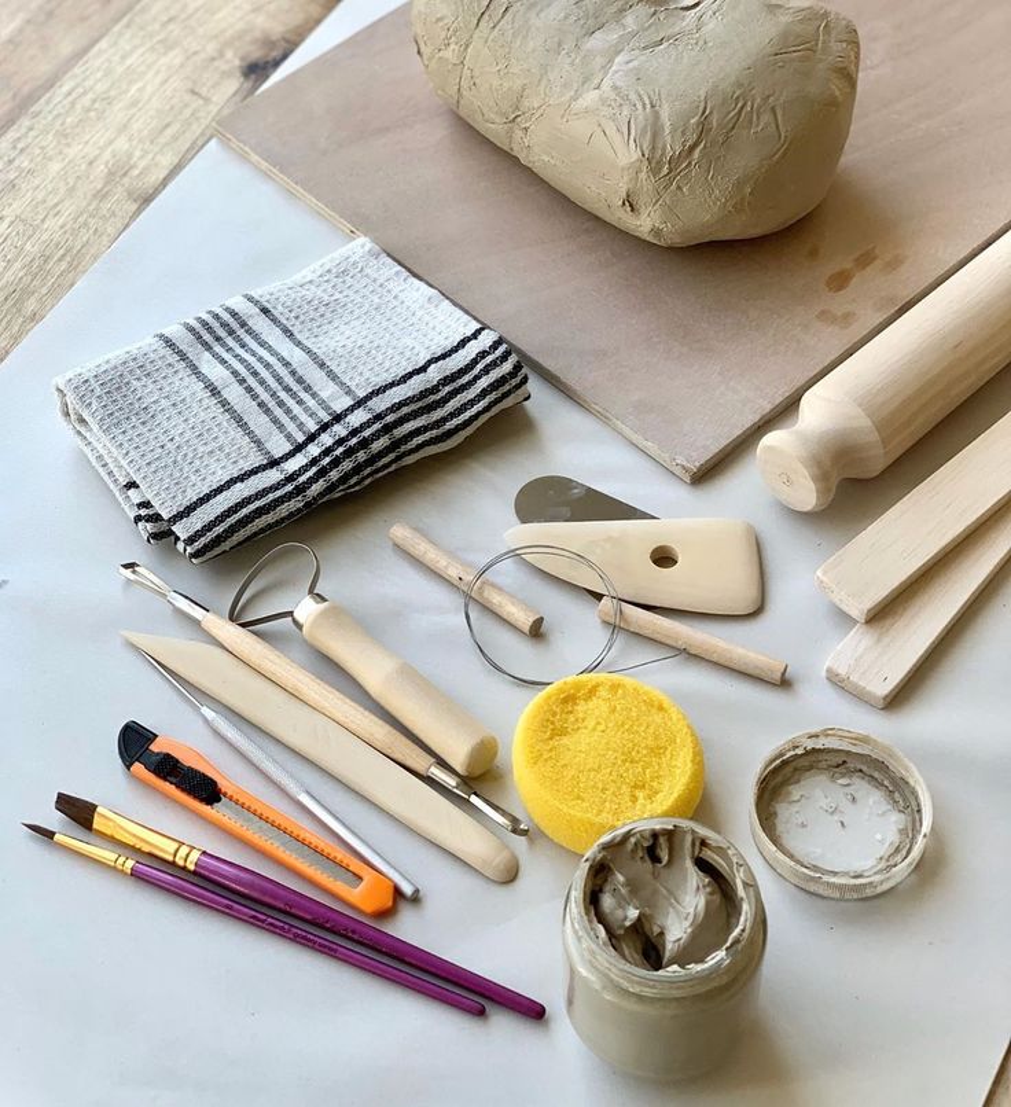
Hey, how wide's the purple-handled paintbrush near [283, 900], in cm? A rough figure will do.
1 cm
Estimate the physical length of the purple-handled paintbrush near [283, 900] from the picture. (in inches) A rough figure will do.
8 in
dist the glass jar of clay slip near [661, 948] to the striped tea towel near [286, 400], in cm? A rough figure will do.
33 cm
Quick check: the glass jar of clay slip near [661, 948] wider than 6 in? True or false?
false
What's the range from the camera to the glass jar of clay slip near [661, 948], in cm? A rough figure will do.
68 cm
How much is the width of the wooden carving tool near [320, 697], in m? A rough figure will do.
0.01 m
